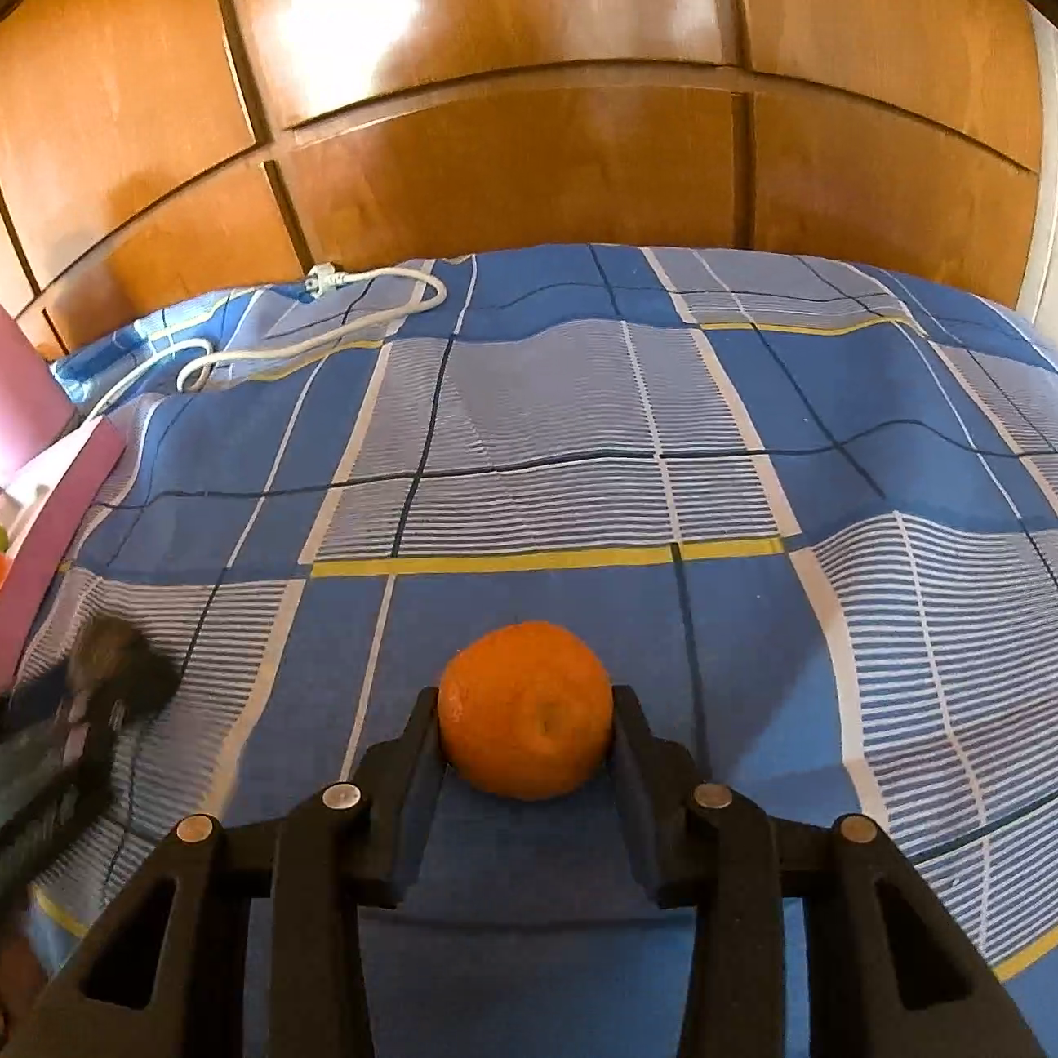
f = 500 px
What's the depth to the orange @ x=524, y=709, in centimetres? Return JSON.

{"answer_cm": 9.6}

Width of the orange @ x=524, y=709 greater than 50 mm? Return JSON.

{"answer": false}

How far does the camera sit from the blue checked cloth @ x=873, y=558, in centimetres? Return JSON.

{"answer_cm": 12.7}

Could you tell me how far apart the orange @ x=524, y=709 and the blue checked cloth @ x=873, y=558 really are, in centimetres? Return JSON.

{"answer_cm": 11.6}

